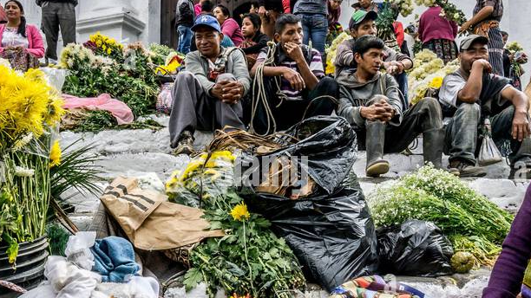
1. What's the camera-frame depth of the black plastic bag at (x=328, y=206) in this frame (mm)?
2049 millimetres
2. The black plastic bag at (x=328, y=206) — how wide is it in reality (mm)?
413 millimetres
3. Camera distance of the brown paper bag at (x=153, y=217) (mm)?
2015 millimetres
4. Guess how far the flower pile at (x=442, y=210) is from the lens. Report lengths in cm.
231.7 centimetres
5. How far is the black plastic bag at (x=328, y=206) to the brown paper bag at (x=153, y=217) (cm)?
63.4 centimetres
